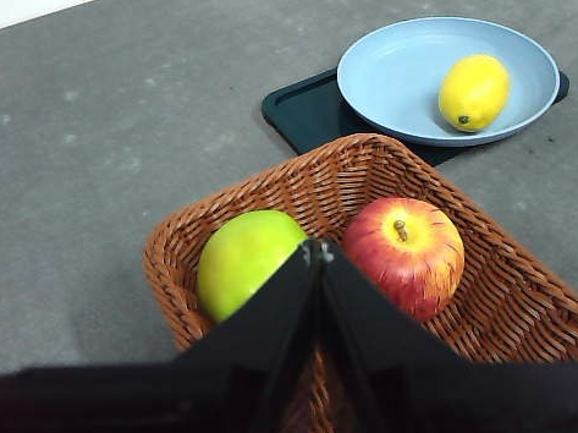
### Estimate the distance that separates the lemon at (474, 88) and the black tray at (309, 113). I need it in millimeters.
158 millimetres

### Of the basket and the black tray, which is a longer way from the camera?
the black tray

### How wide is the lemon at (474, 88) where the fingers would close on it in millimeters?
53 millimetres

